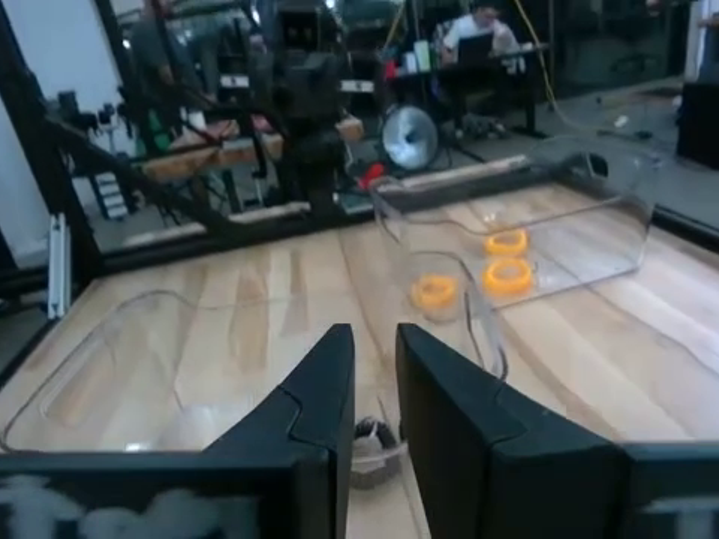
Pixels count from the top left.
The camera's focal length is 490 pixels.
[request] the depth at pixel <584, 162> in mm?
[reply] 744
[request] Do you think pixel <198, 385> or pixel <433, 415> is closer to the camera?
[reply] pixel <433, 415>
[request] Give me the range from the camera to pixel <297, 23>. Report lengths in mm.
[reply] 534
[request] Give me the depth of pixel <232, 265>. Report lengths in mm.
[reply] 678
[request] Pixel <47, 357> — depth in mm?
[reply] 517
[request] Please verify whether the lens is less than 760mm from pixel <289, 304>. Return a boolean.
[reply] true
